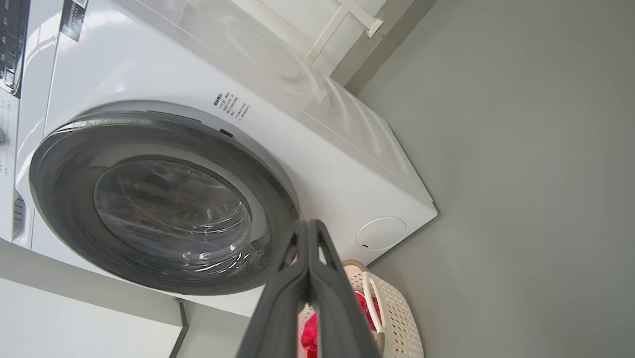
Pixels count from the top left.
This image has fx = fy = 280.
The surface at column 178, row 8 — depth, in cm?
41.8
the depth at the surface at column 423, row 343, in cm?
47.8
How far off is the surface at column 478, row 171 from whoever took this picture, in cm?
54.3
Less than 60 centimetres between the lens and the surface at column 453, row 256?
yes
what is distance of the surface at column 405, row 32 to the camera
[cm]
101.1
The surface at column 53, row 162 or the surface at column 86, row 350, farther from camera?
surface at column 86, row 350
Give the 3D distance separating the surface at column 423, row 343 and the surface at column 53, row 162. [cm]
64.2
